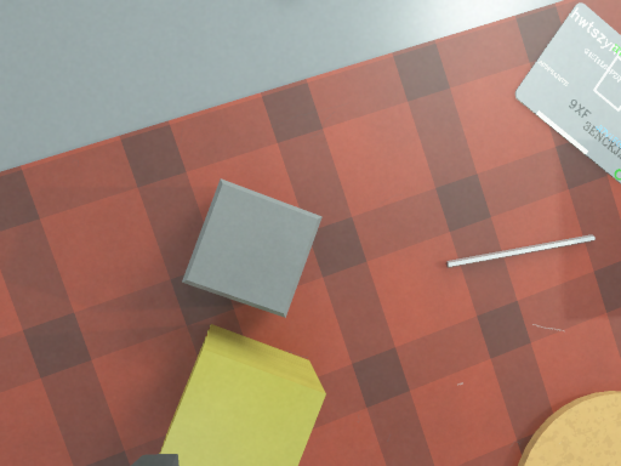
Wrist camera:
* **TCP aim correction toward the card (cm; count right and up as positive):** [+10.2, +7.3]
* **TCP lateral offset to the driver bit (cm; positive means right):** +7.2
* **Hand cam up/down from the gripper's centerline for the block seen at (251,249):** up
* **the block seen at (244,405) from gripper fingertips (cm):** 7.2
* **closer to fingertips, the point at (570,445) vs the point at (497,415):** point at (497,415)
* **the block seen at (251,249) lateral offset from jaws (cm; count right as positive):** -4.1
